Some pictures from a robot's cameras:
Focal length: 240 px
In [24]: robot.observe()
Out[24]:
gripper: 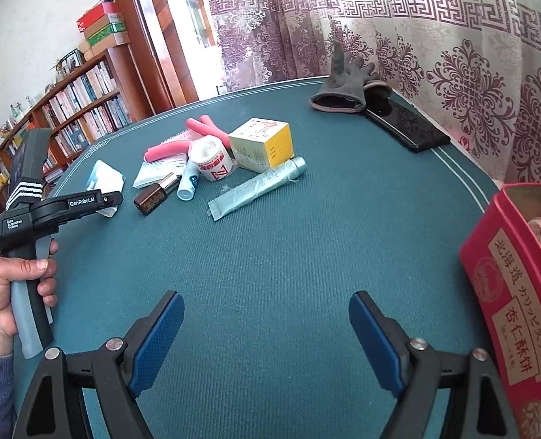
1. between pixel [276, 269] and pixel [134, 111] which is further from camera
pixel [134, 111]
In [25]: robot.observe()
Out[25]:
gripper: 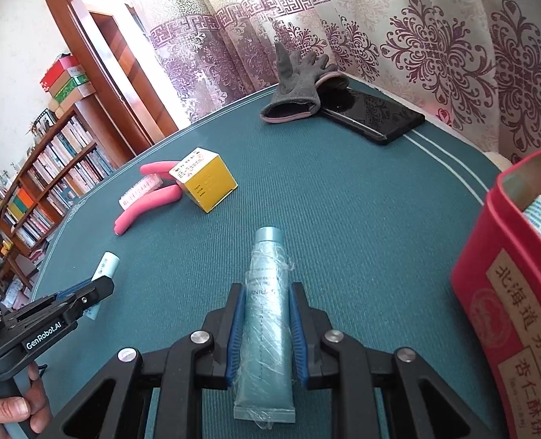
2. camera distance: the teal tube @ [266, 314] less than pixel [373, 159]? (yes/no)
yes
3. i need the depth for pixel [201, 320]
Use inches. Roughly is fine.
6 inches
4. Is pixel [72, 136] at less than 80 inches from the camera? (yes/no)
yes
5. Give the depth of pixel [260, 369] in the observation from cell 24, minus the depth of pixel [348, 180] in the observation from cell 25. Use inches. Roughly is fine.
-3 inches
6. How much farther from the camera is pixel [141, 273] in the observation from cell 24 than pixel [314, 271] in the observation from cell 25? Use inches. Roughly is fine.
2 inches
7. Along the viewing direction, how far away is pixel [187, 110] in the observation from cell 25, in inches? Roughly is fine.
21 inches
